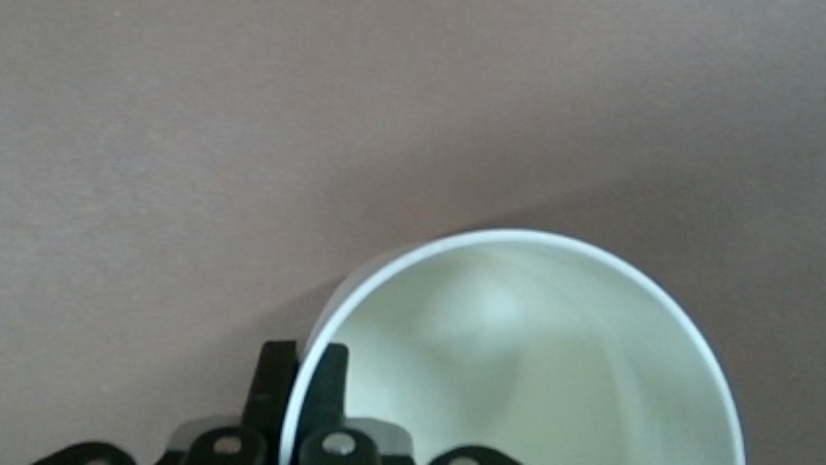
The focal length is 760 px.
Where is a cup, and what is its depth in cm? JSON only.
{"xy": [542, 405], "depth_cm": 19.1}
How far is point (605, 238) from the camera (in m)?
0.219
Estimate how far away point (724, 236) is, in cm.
21.8
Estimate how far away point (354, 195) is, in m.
0.222
